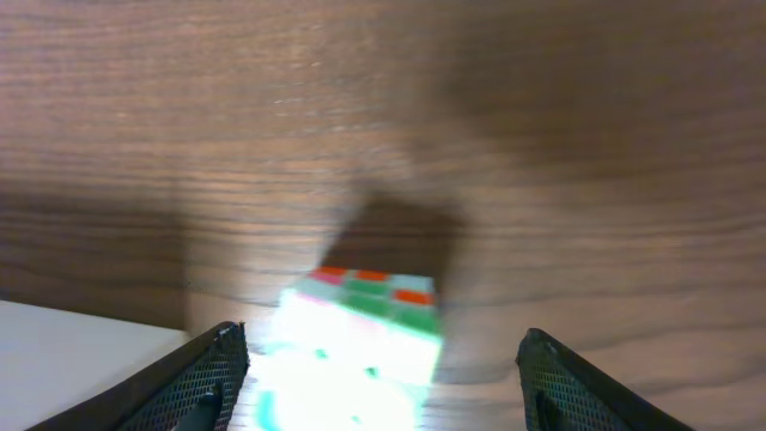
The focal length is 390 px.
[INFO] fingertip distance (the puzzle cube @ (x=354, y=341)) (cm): 3.6
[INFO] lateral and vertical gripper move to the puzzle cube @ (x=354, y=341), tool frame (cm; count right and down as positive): (-0.8, 2.1)
